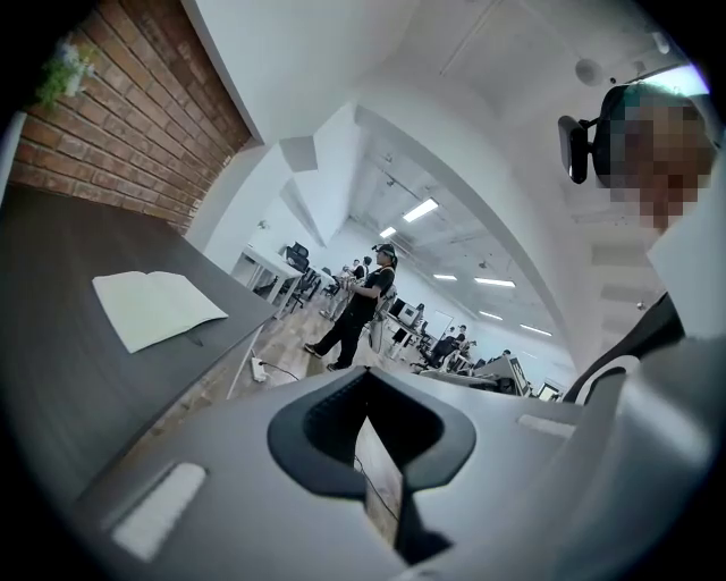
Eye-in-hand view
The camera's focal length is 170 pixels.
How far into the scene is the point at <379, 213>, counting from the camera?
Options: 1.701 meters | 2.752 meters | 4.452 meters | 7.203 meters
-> 4.452 meters
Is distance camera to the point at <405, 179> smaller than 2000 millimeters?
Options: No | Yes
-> No
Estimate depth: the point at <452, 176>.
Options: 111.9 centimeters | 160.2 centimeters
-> 111.9 centimeters
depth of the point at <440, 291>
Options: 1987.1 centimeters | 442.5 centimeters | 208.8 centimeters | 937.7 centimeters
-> 442.5 centimeters
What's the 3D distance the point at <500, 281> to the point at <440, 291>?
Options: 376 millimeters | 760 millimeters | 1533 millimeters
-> 1533 millimeters
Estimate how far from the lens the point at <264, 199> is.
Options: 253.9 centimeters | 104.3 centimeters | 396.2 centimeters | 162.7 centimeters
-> 104.3 centimeters
